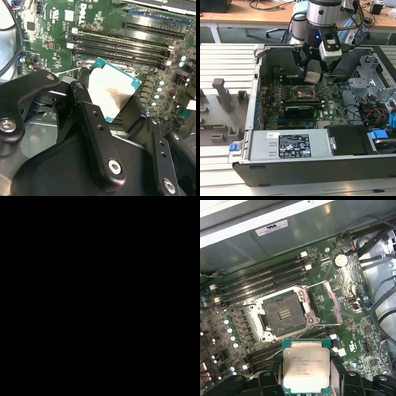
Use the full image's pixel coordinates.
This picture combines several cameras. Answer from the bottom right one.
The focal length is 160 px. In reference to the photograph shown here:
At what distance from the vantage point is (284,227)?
0.518 ft

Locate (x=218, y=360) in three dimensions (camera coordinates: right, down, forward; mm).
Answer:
(-133, 105, 265)

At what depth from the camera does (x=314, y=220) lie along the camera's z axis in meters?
0.169

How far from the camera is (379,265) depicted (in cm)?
28.0

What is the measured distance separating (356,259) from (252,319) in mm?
198

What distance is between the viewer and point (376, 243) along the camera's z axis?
282mm

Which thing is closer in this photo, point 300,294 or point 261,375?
point 261,375

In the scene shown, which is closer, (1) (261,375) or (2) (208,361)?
(1) (261,375)

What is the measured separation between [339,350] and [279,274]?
164mm

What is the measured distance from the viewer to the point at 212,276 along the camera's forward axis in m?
0.243

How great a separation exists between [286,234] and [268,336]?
0.534 feet

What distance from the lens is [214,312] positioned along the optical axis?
0.870 ft

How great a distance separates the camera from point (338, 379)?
0.374ft

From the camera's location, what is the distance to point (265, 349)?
0.880ft

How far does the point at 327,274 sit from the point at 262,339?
152 millimetres

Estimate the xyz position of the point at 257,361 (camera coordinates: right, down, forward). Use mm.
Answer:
(-67, 106, 268)
